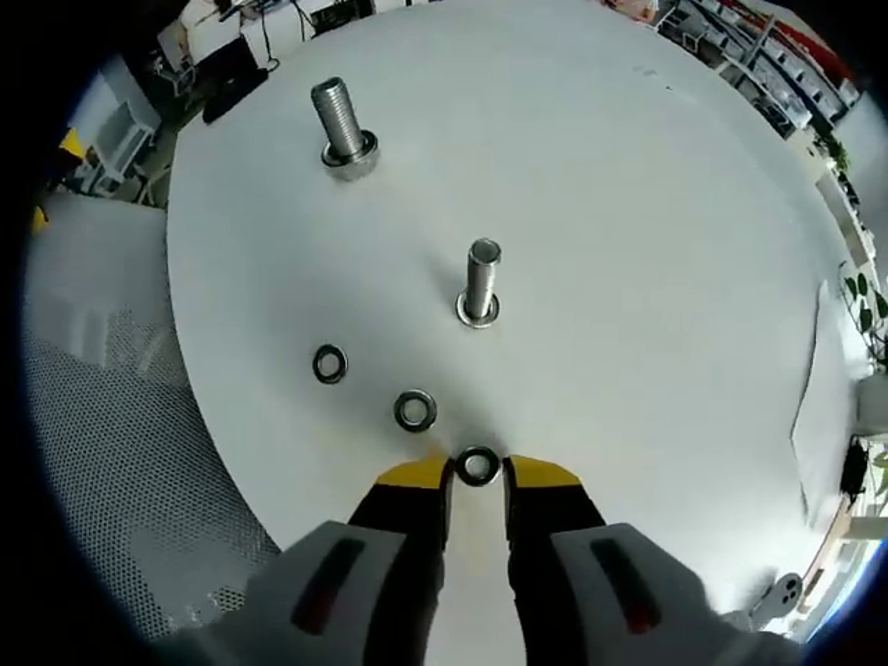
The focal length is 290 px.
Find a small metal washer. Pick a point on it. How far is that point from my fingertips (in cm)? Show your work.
Where the fingertips would meet: at (490, 449), depth ≈ 12.8 cm
Small metal washer: at (414, 426), depth ≈ 12.5 cm
Ahead = object depth - fingertip depth = 12.5 - 12.8 = -0.3 cm
Right of the fingertips ≈ -3.4 cm
Down from the fingertips ≈ -1.2 cm
Straight-line distance = √(ahead² + right² + down²) = √((-0.3)² + (-3.4)² + (-1.2)²) = 3.6 cm
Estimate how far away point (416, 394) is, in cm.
12.8
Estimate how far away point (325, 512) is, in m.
0.114
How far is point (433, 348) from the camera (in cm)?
13.4
